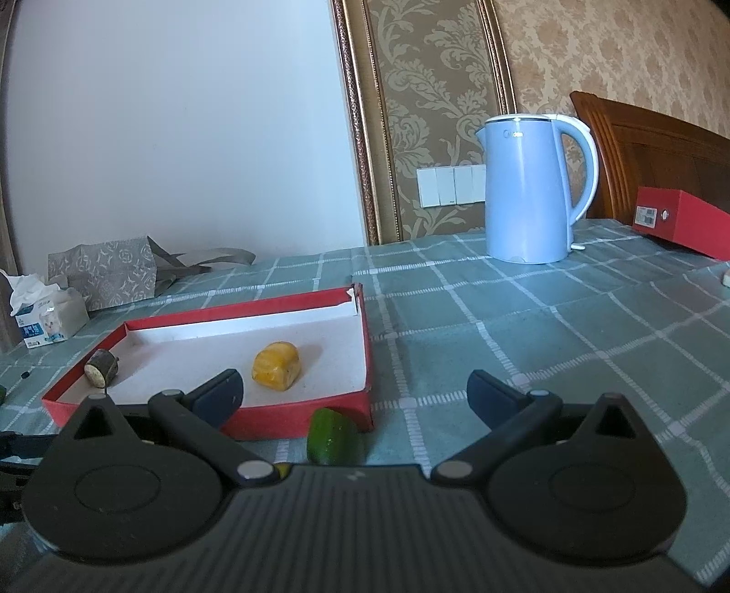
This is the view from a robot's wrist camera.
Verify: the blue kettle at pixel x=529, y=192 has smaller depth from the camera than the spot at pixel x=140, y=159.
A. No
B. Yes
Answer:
B
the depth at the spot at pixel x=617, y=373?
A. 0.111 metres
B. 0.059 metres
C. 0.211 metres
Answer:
C
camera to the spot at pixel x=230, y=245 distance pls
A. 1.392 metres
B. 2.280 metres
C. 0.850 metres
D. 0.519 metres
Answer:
C
